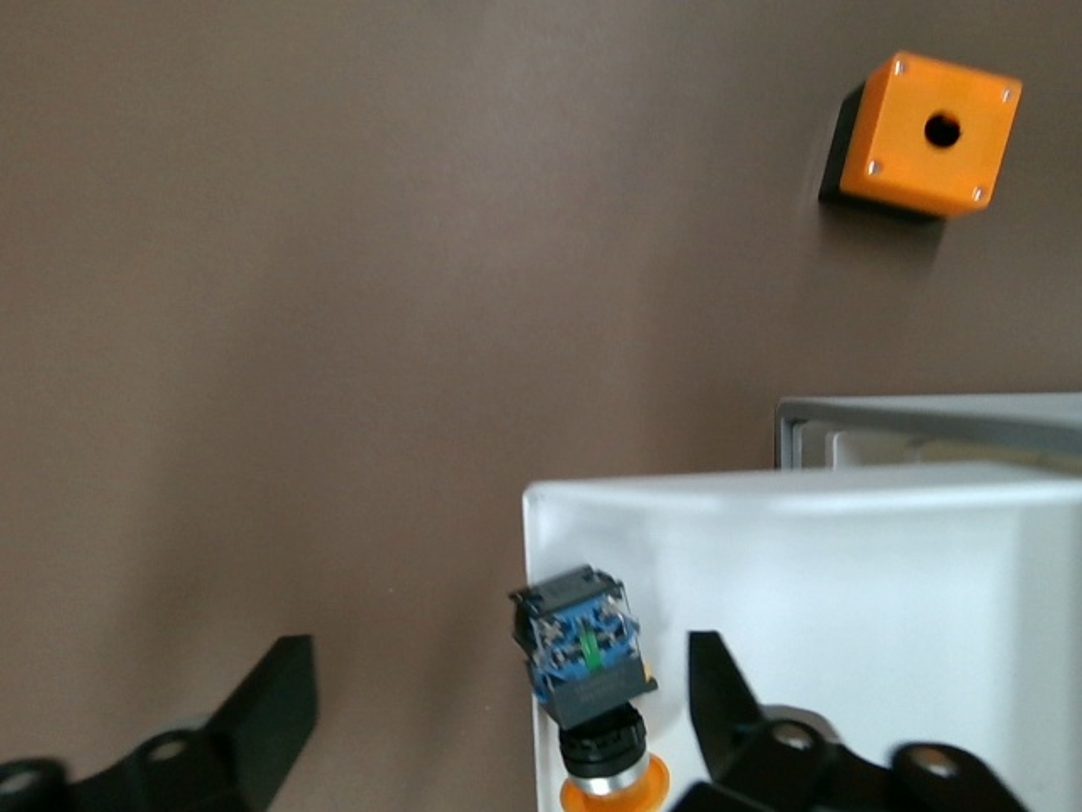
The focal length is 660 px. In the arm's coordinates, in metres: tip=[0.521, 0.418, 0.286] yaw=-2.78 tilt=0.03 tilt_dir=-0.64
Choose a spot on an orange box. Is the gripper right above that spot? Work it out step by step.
Orange box: at (925, 136)
Going straight down, the gripper lands at: (532, 456)
Offset right in the image ≈ 0.237 m
Offset up in the image ≈ 0.198 m
Image right, in the arm's axes = (cos(yaw), sin(yaw)) = (cos(-2.78), sin(-2.78)) = (-0.935, -0.354)
Image up, in the arm's axes = (-sin(yaw), cos(yaw)) = (0.354, -0.935)
Move = offset right × image right + offset up × image up = 0.237 × (-0.935, -0.354) + 0.198 × (0.354, -0.935) = (-0.152, -0.269) m
Target = tip + move = (0.521, 0.418) + (-0.152, -0.269) = (0.369, 0.149) m
Distance to move = √((-0.152)² + (-0.269)²) = 0.309 m
Lined up (within 0.02 m)? 0.309 ≥ 0.02, so no
